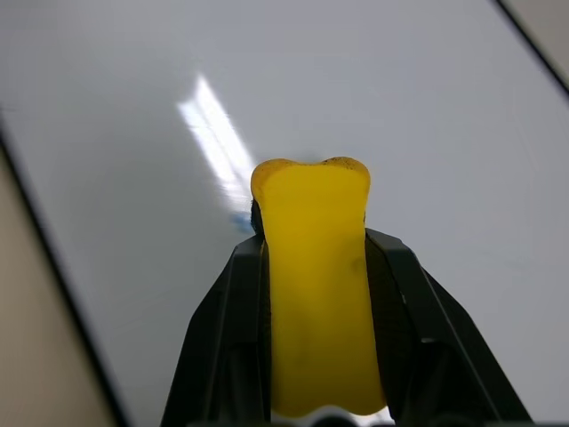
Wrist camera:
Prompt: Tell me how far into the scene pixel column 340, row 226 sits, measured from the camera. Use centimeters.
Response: 9.0 cm or so.

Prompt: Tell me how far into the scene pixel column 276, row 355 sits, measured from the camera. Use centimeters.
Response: 7.7 cm or so.

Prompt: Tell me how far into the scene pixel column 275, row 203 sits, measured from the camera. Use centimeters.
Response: 9.1 cm or so.

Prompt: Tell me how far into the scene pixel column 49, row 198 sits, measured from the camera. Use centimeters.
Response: 10.7 cm or so.

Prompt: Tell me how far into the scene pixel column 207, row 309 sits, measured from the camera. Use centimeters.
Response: 6.8 cm or so.

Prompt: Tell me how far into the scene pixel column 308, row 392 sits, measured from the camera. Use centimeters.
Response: 7.5 cm or so.

